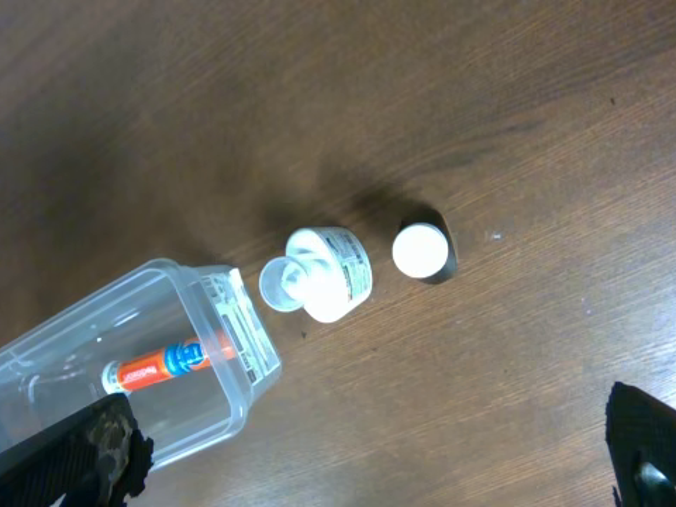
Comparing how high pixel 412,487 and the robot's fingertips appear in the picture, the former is lower.
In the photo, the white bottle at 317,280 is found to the left of the gripper.
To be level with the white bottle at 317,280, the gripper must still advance 17 cm.
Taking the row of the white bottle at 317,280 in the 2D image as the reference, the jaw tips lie below it.
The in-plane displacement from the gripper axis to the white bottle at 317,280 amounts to 2 cm left and 6 cm down.
